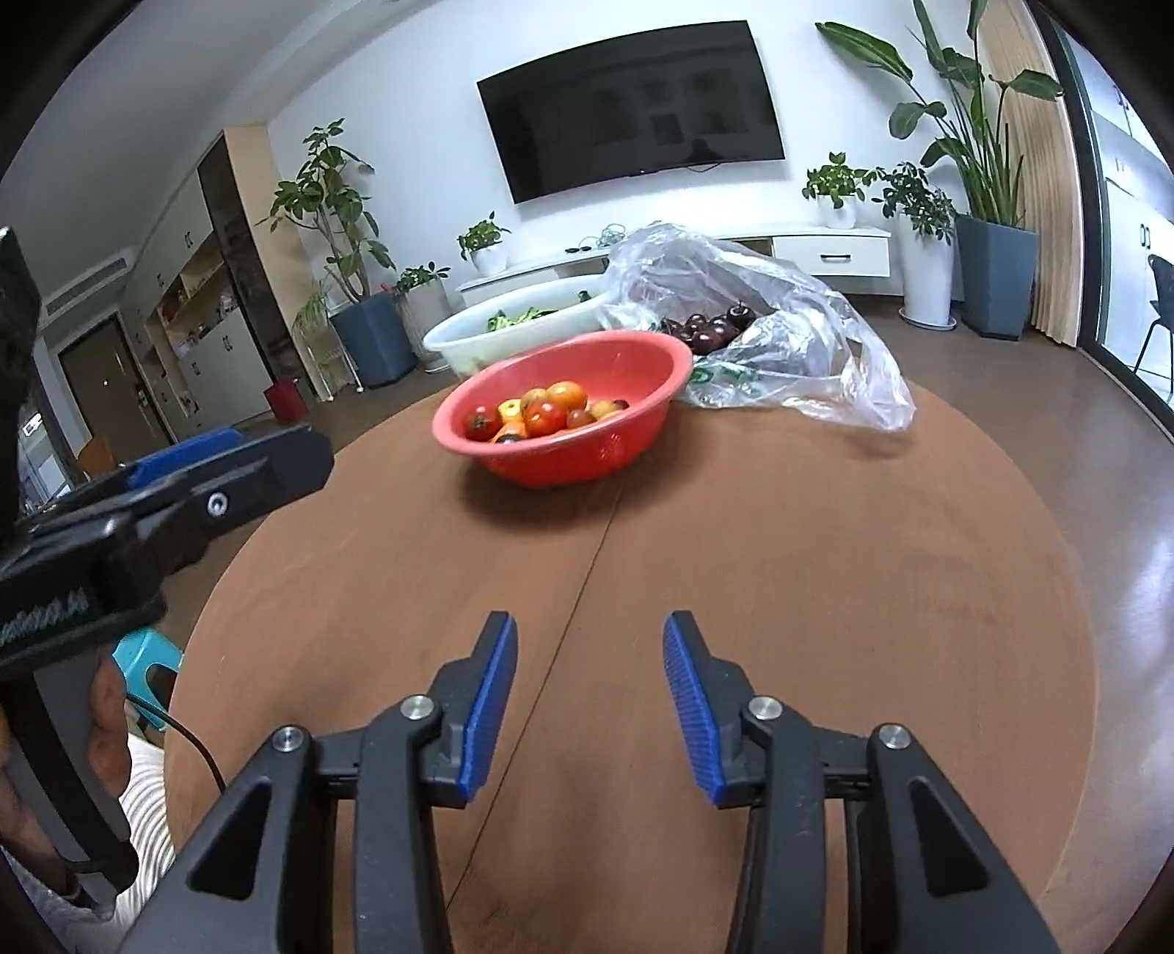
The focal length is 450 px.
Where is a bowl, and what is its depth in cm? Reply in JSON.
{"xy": [642, 369], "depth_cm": 35.5}
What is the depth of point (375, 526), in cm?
33.3
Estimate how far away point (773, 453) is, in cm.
28.3
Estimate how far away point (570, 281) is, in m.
0.532
